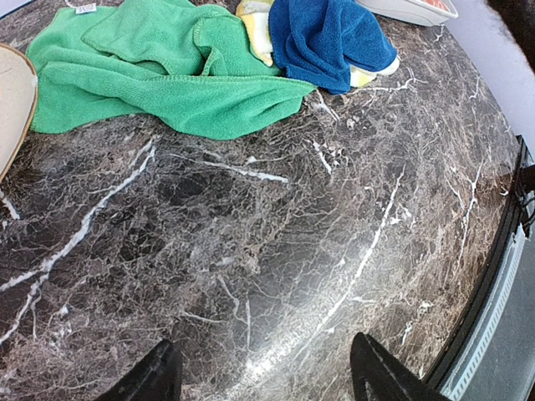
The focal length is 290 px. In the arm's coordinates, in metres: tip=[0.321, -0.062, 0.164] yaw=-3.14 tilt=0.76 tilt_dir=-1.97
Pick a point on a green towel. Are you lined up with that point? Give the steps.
Green towel: pixel (173, 60)
Going straight down, the gripper lands at: (203, 310)
Error right in the picture ≈ -0.046 m
Error up in the picture ≈ 0.208 m
Picture right, in the arm's axes = (cos(yaw), sin(yaw)) = (cos(-3.14), sin(-3.14)) = (-1.000, -0.002)
Picture up, in the arm's axes = (-sin(yaw), cos(yaw)) = (0.002, -1.000)
Move = error right * picture right + error up * picture up = -0.046 * (-1.000, -0.002) + 0.208 * (0.002, -1.000) = (0.046, -0.208) m
Goal = tip + move = (0.321, -0.062) + (0.046, -0.208) = (0.367, -0.270) m
Length of the move = sqrt(0.046^2 + (-0.208)^2) = 0.213 m
Lined up (within 0.02 m)? 0.213 >= 0.02, so no
